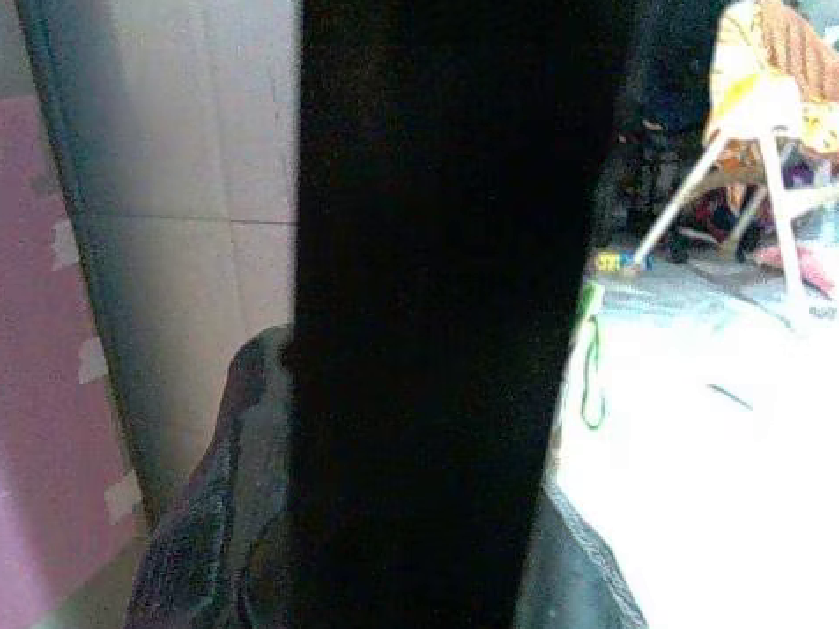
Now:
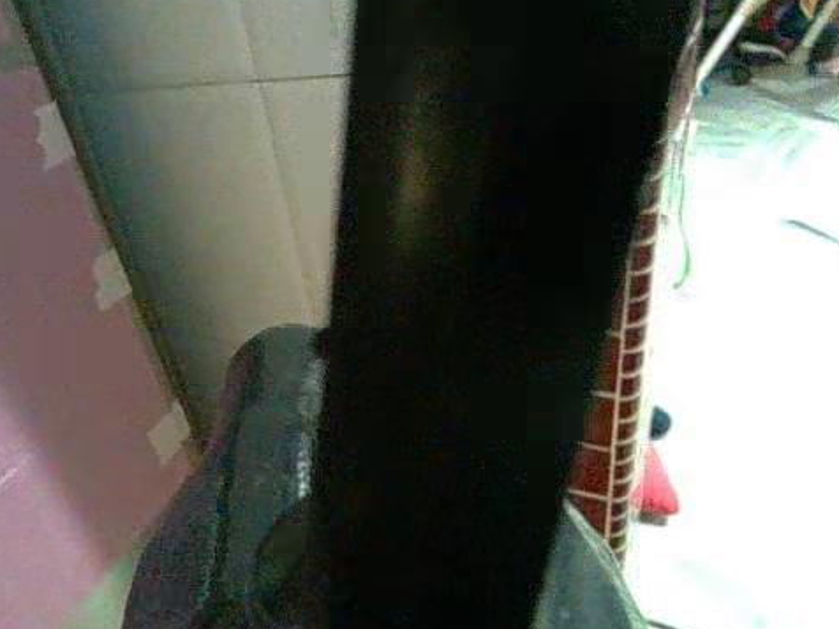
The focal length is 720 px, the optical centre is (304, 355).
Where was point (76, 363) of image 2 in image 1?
[55, 423]
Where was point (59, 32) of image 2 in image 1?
[80, 167]
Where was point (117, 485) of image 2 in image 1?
[72, 532]
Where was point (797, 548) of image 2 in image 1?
out of view
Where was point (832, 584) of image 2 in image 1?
out of view
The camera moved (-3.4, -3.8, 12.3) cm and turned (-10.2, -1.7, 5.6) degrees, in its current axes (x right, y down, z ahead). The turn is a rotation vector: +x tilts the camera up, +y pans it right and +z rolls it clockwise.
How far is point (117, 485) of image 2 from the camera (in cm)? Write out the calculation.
Same point in image 1: (72, 532)
Lens distortion: small
Without the rotation = (72, 532) rotated by (10.2, 1.7, -5.6) degrees = (113, 419)
Disparity in y = 419 - 485 = -66 px
Pixels from centre = 419 - 355 = 64 px
Depth = (focal length * move down - pixels from centre * move ahead) / disparity = (720 * (-3.8) - 64 * 12.3) / (-66) = (-2736 - 787.2) / (-66) = -3523.2 / (-66) = 53.4 cm
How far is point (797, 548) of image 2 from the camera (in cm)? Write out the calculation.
Same point in image 1: out of view, so can't triangulate
Estimated depth ~ 92.8 cm
